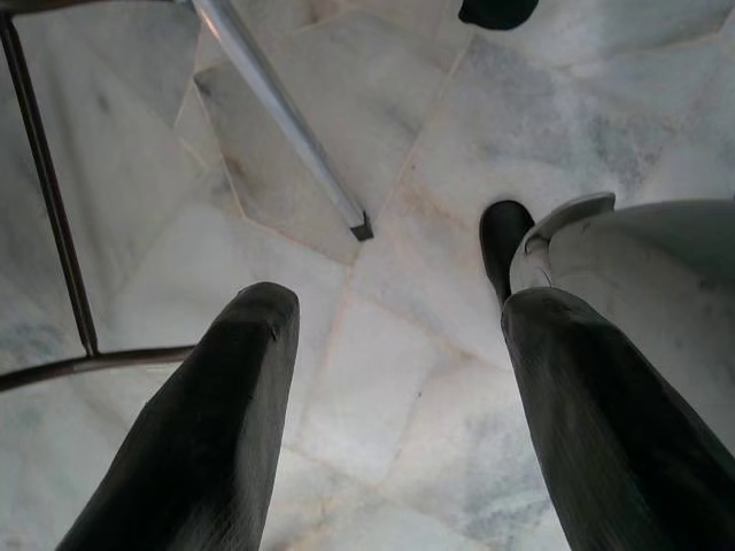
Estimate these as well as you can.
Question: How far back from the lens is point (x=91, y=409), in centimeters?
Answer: Its depth is about 73.7 cm.

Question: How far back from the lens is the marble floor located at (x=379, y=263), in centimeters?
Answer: Its depth is about 61.4 cm.

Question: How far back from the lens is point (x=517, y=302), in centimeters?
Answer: Its depth is about 9.8 cm.

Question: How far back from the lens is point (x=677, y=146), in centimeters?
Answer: Its depth is about 53.9 cm.

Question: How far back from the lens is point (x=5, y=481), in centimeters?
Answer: Its depth is about 80.9 cm.

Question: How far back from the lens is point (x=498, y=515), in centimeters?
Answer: Its depth is about 64.3 cm.

